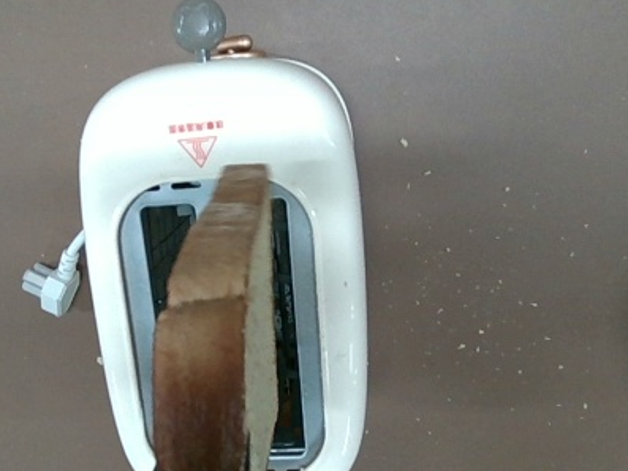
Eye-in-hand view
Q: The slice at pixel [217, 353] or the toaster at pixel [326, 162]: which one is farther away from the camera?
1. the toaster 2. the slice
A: 1
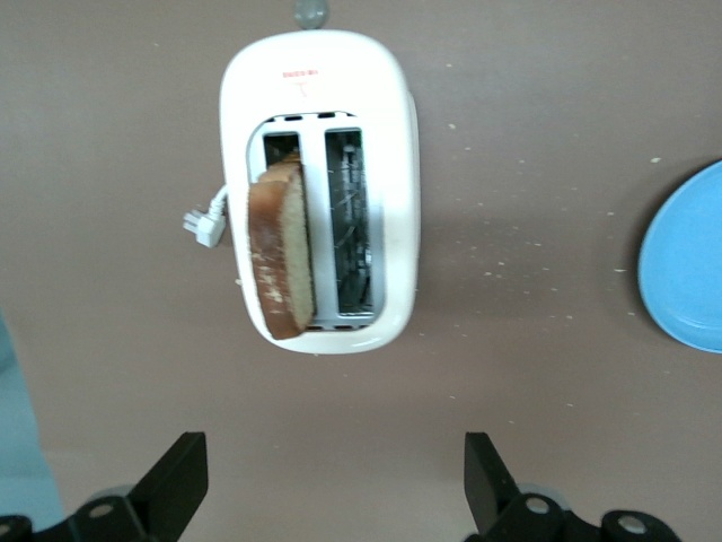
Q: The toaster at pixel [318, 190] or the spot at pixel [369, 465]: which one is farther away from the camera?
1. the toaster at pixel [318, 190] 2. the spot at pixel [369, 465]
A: 2
